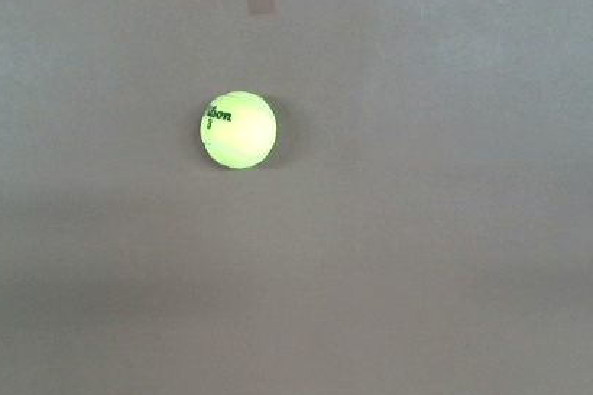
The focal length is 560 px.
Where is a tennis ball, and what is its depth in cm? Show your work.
Location: (237, 130)
Edge pixels: (238, 91), (238, 168)
Span in the image = 168 − 91 = 77 px
Actual span ≈ 6.6 cm
Depth = focal length × actual span / span in the image = 560 × 6.6 / 77 = 48.0 cm
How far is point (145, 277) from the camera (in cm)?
57.2
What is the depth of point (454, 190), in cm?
55.1
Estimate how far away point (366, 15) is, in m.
0.517
